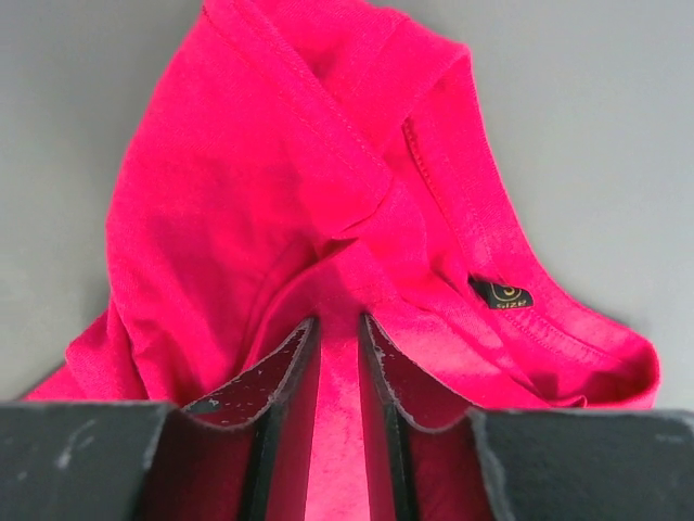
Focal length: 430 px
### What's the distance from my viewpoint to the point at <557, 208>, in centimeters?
15.1 cm

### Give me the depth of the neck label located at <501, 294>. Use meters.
0.158 m

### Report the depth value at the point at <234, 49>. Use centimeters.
11.7 cm

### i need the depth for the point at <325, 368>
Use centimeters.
15.1 cm

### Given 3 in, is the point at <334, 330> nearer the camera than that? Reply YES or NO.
NO

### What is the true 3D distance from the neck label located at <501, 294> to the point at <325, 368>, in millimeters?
70 mm

